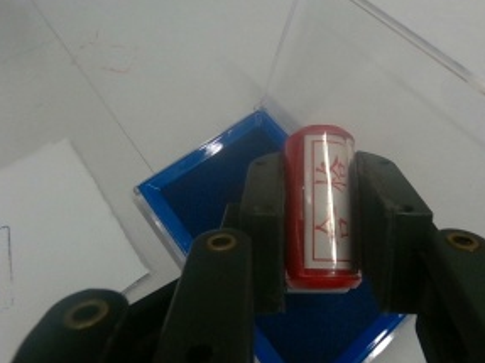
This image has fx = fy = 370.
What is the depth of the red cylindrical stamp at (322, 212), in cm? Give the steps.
Real size: about 4.3 cm
Edges: (321, 125), (323, 289)
Size in the image = sqrt((323 - 321)^2 + (289 - 125)^2) = 164 px
Distance from the camera = focal length * real size / size in the image = 370 * 4.3 / 164 = 9.7 cm
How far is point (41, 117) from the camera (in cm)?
23.2
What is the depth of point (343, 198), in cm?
9.4
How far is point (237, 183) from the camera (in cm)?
19.3
